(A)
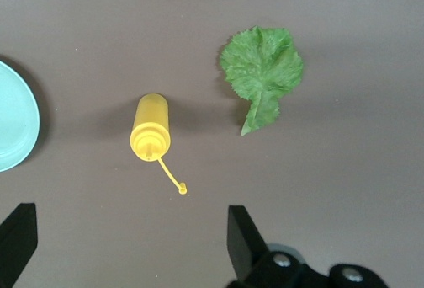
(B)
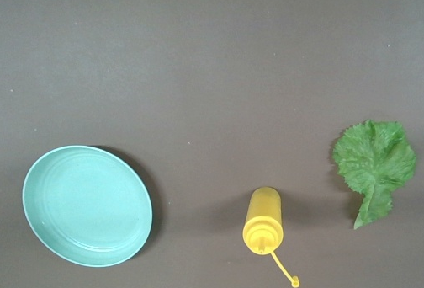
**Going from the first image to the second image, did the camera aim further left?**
yes

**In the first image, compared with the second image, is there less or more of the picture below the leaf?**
more

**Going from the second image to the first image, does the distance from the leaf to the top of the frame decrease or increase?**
decrease

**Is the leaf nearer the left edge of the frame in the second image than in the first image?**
no

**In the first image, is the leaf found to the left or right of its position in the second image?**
left

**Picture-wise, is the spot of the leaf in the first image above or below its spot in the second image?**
above

